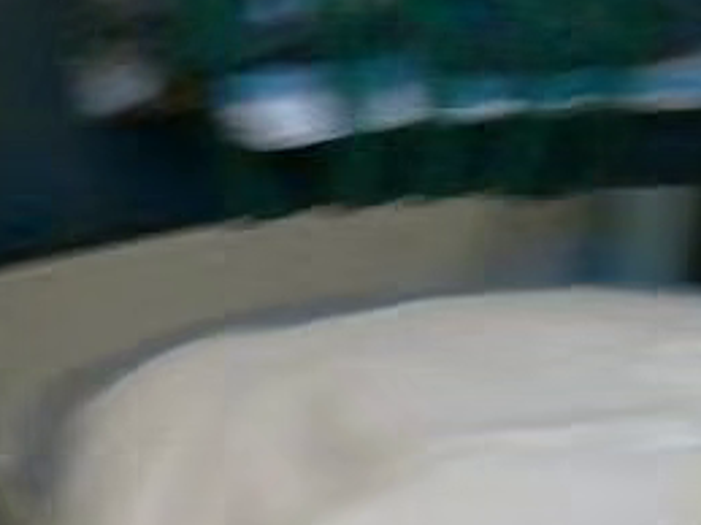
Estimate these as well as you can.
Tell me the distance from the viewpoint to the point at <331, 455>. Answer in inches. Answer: 11.2
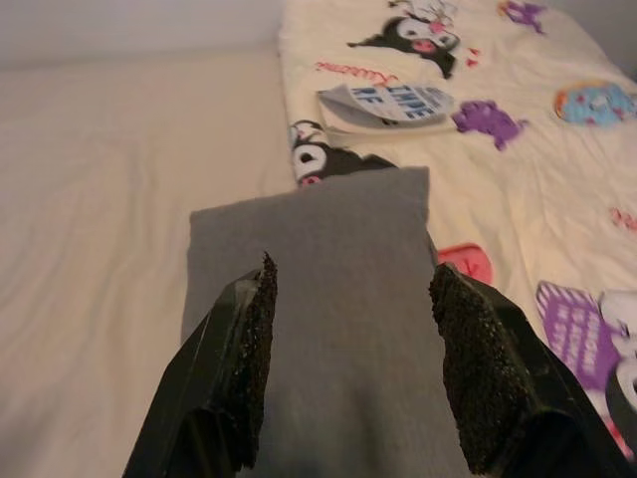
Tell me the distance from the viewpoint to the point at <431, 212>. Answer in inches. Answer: 19.7
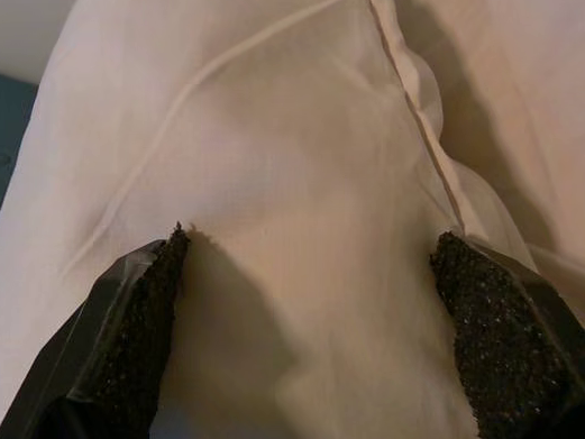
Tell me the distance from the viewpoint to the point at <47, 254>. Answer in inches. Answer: 4.9
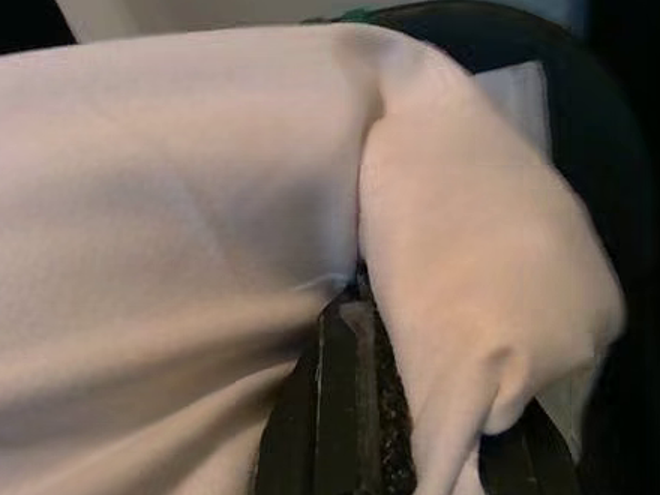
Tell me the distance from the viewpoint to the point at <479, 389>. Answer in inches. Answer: 2.6
